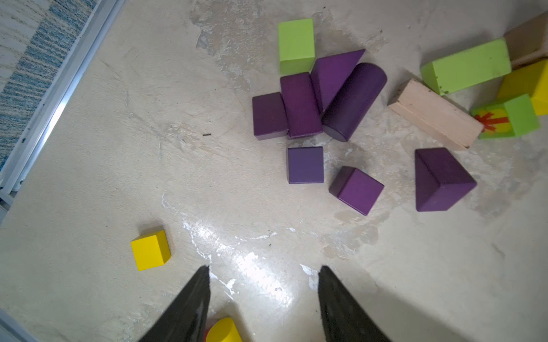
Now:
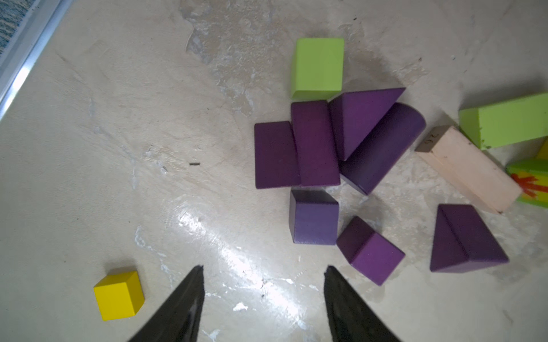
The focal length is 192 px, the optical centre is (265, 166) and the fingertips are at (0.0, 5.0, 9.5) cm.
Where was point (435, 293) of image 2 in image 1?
[425, 232]
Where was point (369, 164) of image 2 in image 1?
[344, 111]
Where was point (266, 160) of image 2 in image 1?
[261, 117]
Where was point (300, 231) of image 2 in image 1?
[293, 173]
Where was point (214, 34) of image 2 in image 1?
[216, 33]
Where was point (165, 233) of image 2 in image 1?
[186, 195]
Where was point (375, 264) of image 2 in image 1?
[359, 196]
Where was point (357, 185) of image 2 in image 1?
[337, 131]
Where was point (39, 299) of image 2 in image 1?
[86, 260]
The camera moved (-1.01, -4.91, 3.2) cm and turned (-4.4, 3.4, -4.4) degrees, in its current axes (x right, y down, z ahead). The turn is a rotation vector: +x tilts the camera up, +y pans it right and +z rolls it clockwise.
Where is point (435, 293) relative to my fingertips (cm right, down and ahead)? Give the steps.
In image 1: (425, 232)
Lens distortion: small
Without the rotation = (425, 232) rotated by (4.4, -3.4, 4.4) degrees = (399, 224)
Shift in y = 224 - 293 = -69 px
Pixels from centre = 224 - 166 = 58 px
Depth = (focal length * move down - pixels from centre * move ahead) / shift = (192 * (-4.91) - 58 * 3.2) / (-69) = (-942.72 - 185.6) / (-69) = -1128.32 / (-69) = 16.4 cm
Right of the camera ≈ 14.7 cm
Down from the camera ≈ 10.3 cm
Offset = (right, down, depth) - fingertips = (14.7, 10.3, 16.4) - (0.0, 5.0, 9.5) = (14.7, 5.3, 6.9) cm
Between the fingers? no
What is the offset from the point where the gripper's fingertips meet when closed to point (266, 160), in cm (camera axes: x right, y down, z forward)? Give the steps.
In image 1: (261, 117)
Lens distortion: small
Without the rotation = (261, 117) rotated by (4.4, -3.4, 4.4) degrees = (254, 100)
Shift in y = 100 - 160 = -60 px
Pixels from centre = 100 - 166 = -66 px
Depth = (focal length * move down - pixels from centre * move ahead) / shift = (192 * (-4.91) - (-66) * 3.2) / (-60) = (-942.72 - (-211.2)) / (-60) = -731.52 / (-60) = 12.2 cm
Right of the camera = (x - centre x) * depth / focal length = (266 - 265) * 12.2 / 192 = 0.1 cm
Down from the camera = (y - centre y) * depth / focal length = (160 - 166) * 12.2 / 192 = -0.4 cm
Offset = (right, down, depth) - fingertips = (0.1, -0.4, 12.2) - (0.0, 5.0, 9.5) = (0.1, -5.4, 2.7) cm
Between the fingers? no
